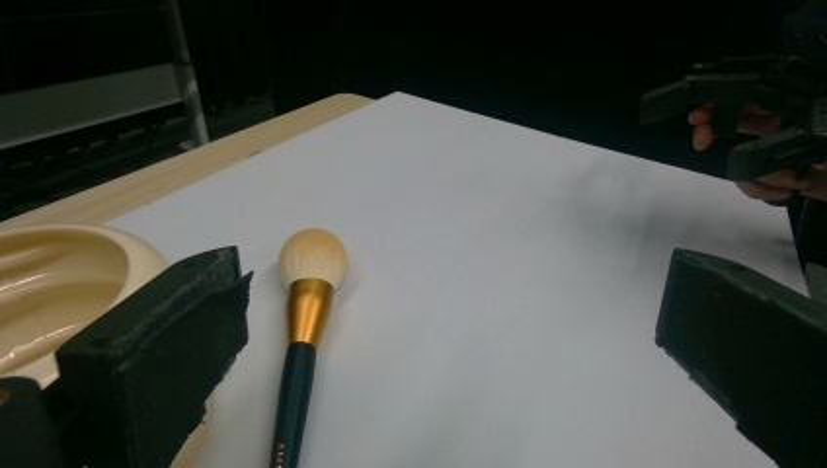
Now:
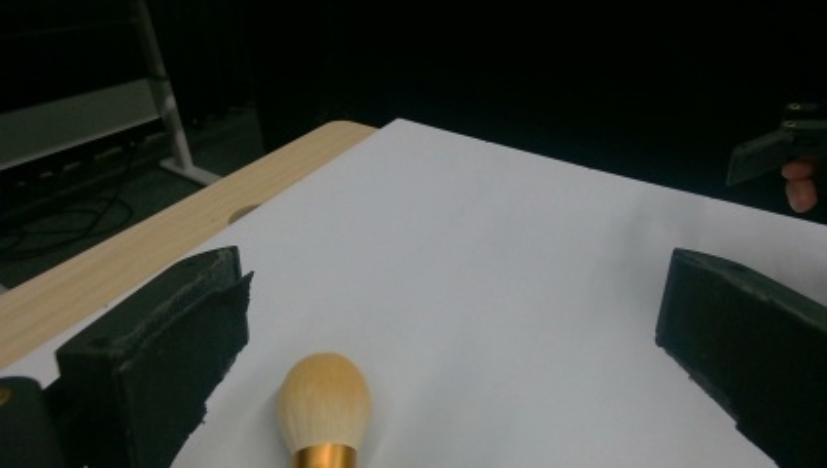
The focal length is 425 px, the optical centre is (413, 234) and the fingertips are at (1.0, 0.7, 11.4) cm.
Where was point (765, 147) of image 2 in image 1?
[666, 92]
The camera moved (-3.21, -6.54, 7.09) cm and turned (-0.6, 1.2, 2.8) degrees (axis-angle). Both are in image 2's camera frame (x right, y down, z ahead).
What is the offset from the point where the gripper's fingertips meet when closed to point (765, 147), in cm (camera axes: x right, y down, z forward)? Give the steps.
In image 1: (666, 92)
Lens distortion: small
Without the rotation = (666, 92) rotated by (0.6, -1.2, -2.8) degrees = (648, 77)
Parallax in x = 648 - 765 = -117 px
Pixels from centre = 648 - 413 = 235 px
Depth = (focal length * move right - pixels from centre * move ahead) / parallax = (425 * (-3.21) - 235 * 7.09) / (-117) = (-1364.25 - 1666.15) / (-117) = -3030.4 / (-117) = 25.9 cm
Right of the camera ~ 21.7 cm
Down from the camera ~ -5.4 cm
Offset = (right, down, depth) - fingertips = (21.7, -5.4, 25.9) - (1.0, 0.7, 11.4) = (20.7, -6.1, 14.5) cm
Is that point where the fingertips would close? no
